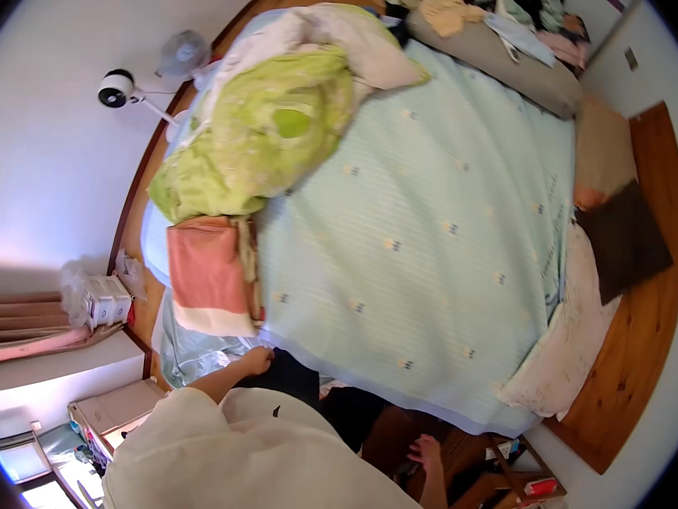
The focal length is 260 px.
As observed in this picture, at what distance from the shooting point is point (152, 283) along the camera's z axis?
152.6 cm

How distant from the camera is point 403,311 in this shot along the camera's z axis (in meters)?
0.757

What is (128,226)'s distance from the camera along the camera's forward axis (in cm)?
170.6

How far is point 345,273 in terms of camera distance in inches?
30.84

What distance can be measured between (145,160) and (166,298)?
45.95 inches

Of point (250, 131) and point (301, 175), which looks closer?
point (250, 131)

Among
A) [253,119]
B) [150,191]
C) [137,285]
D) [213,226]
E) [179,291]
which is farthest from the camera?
[137,285]

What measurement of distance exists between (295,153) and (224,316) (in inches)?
21.34

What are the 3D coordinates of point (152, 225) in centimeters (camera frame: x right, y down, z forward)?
(-85.7, -12.8, 96.5)

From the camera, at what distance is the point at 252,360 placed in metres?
0.567

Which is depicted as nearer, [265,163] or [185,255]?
[265,163]

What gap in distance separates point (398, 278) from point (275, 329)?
43.6 cm

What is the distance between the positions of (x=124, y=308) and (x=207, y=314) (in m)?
1.520

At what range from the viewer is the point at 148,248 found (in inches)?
38.83

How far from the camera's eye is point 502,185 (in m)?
0.714

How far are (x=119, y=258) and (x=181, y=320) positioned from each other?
1451 mm

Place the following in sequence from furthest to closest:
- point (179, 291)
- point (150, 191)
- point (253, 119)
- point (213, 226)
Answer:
point (150, 191) > point (179, 291) > point (213, 226) > point (253, 119)

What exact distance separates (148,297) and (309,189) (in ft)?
5.242

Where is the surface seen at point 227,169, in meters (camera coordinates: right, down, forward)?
(-0.313, -0.237, 0.657)

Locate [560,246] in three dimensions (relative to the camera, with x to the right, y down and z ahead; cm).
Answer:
(79.2, -2.2, 68.1)

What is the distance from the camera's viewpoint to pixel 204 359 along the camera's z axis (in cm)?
140.0

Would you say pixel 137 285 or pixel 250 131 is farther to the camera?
pixel 137 285

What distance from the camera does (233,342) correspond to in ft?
4.341
